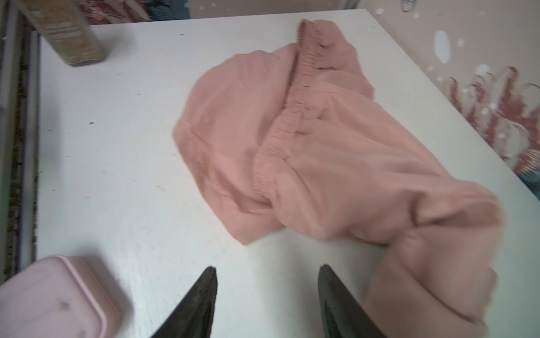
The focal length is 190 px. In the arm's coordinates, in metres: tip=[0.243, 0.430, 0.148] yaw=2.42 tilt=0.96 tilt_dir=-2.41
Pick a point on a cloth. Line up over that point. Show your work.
Cloth: at (297, 155)
Where the gripper would land: (247, 273)
Gap right in the picture ≈ 0.048 m
Gap up in the picture ≈ 0.112 m
Picture right, in the arm's axes = (cos(yaw), sin(yaw)) = (cos(2.42), sin(2.42)) = (-0.751, 0.661)
Picture up, in the arm's axes = (-sin(yaw), cos(yaw)) = (-0.661, -0.751)
Move = gap right × picture right + gap up × picture up = 0.048 × (-0.751, 0.661) + 0.112 × (-0.661, -0.751) = (-0.110, -0.052) m
Target = tip + move = (0.243, 0.430) + (-0.110, -0.052) = (0.133, 0.378) m
Length of the move = √((-0.110)² + (-0.052)²) = 0.122 m
Lined up to begin with (within 0.02 m)? 0.122 ≥ 0.02, so no
